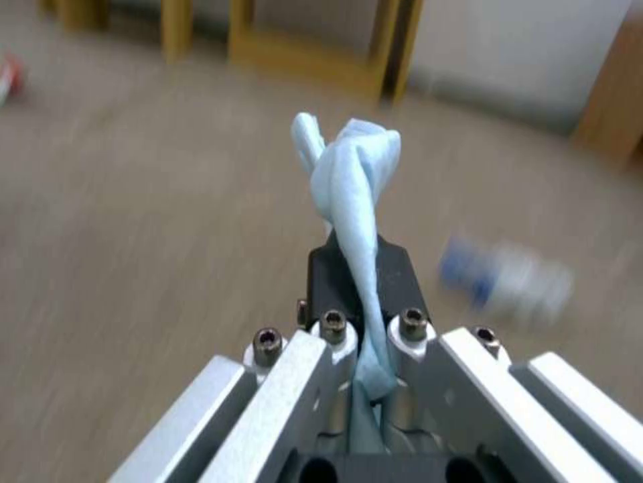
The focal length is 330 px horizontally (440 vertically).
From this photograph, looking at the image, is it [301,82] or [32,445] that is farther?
[301,82]

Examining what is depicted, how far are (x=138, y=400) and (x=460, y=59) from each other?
5.705ft

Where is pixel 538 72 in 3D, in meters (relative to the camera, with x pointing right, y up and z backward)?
(1.078, 0.628, -1.605)

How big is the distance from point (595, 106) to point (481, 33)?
53.8cm

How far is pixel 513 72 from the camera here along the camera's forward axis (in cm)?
161.0

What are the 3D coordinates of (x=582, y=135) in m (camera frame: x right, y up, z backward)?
(1.139, 0.345, -1.412)

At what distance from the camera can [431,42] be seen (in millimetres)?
1572

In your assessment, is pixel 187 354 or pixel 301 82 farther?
pixel 301 82

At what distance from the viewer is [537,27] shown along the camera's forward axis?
1.534 metres

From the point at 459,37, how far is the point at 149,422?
5.700 ft

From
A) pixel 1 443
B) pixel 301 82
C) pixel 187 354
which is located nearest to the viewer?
pixel 1 443

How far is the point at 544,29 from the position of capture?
5.028 feet

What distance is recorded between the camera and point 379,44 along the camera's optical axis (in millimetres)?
1194

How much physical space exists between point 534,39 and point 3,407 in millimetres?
1992

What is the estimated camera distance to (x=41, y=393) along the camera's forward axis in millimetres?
280

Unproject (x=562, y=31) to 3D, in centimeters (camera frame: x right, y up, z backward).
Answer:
(114.1, 74.4, -153.4)

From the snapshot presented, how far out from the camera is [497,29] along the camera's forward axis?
1543mm

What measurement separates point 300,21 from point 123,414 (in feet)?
4.999

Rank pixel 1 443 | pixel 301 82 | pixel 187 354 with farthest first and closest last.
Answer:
pixel 301 82 > pixel 187 354 > pixel 1 443

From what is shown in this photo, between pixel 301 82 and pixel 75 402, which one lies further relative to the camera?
pixel 301 82

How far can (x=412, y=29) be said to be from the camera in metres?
1.123

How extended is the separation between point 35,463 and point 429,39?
5.697 ft

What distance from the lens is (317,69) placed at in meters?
1.208
